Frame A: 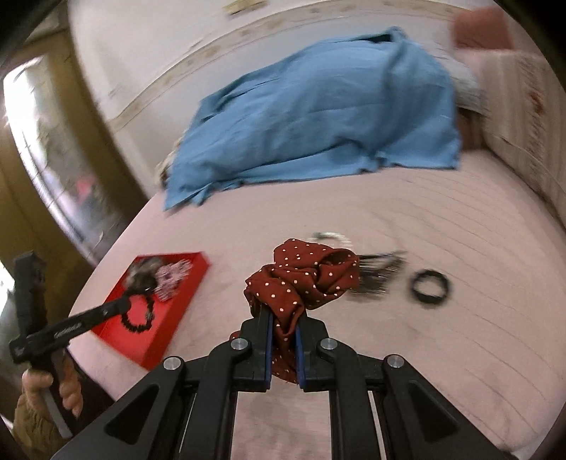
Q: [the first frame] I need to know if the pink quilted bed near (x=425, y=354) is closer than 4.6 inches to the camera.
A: No
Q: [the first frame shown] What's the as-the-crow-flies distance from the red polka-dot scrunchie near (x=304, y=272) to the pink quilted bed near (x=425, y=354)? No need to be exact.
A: It comes to 7 inches.
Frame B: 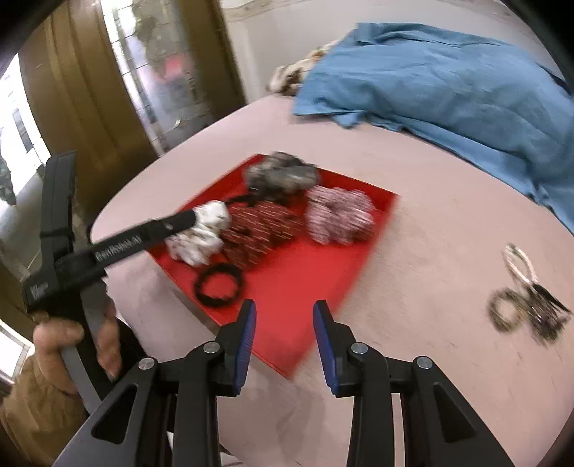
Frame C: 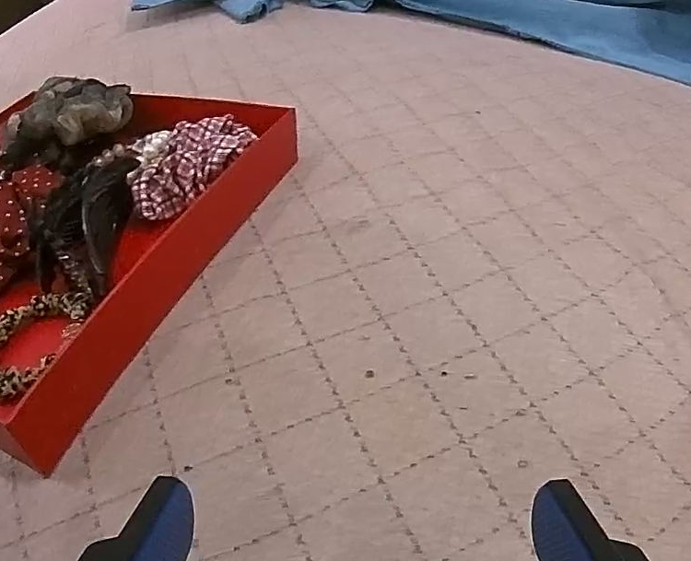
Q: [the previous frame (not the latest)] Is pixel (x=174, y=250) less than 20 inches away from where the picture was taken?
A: Yes
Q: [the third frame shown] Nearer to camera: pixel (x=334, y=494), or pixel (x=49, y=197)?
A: pixel (x=334, y=494)
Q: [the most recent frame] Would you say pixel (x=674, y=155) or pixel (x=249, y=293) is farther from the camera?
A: Pixel (x=674, y=155), it's more distant.
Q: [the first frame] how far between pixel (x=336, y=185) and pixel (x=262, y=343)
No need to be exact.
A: roughly 18 inches
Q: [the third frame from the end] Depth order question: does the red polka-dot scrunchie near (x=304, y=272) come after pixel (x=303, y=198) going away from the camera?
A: No
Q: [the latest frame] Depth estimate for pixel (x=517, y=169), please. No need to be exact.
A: About 13 inches from the camera.
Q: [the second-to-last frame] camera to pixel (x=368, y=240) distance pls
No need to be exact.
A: The depth is 9 inches.
